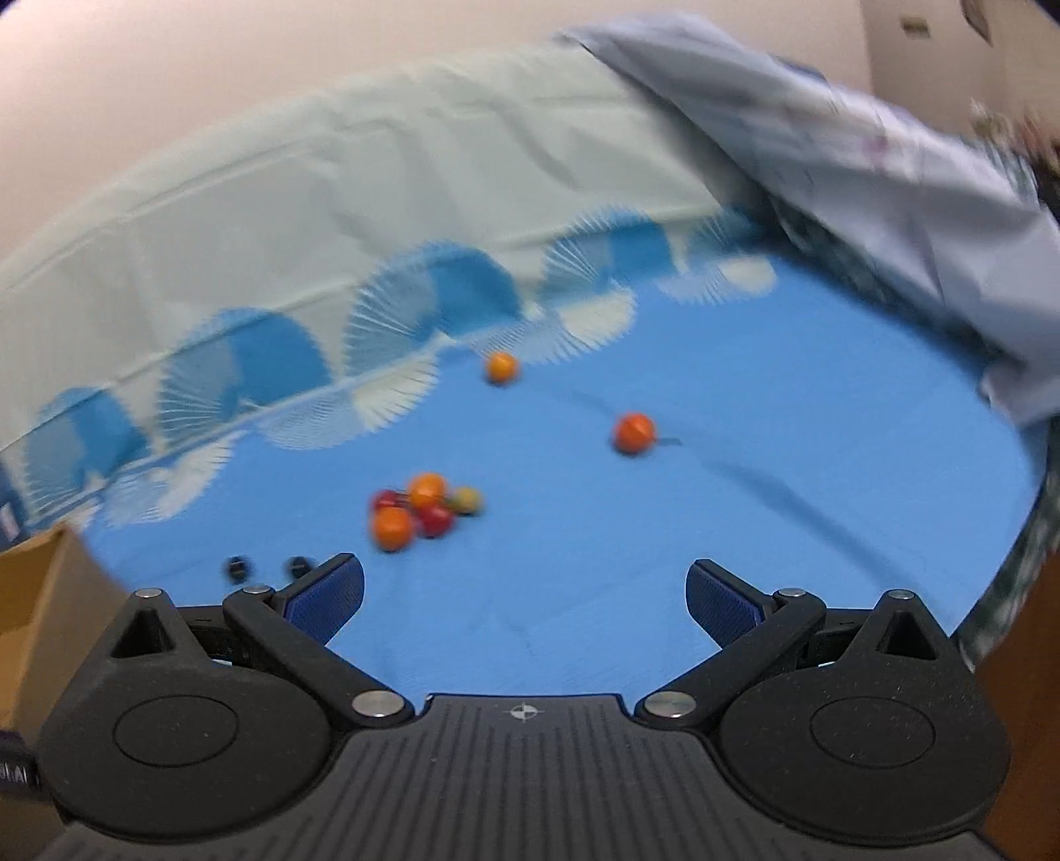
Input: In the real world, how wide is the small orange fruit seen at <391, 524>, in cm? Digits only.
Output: 3.9
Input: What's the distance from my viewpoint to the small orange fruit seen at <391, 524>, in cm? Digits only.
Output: 41.5
